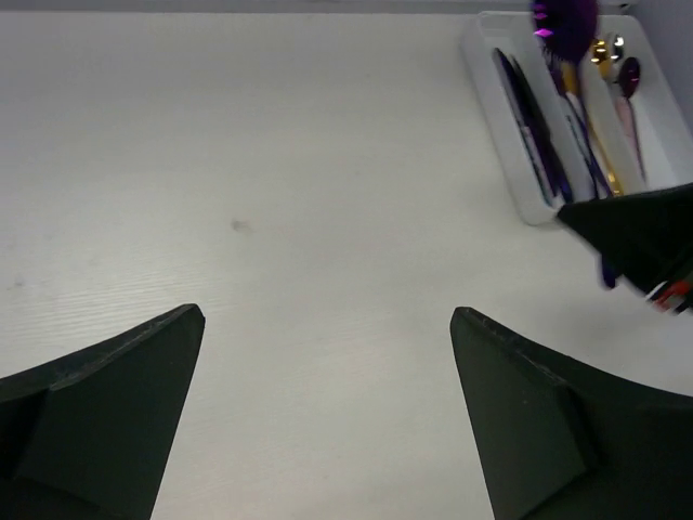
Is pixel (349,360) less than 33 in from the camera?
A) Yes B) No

A) Yes

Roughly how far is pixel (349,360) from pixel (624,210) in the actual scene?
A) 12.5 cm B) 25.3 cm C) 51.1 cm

B) 25.3 cm

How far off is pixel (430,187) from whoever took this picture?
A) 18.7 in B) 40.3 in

A) 18.7 in

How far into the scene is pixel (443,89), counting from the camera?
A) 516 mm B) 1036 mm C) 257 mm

A) 516 mm

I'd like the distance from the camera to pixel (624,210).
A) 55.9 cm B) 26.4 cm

B) 26.4 cm

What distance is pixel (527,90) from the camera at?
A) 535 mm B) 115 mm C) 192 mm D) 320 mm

A) 535 mm

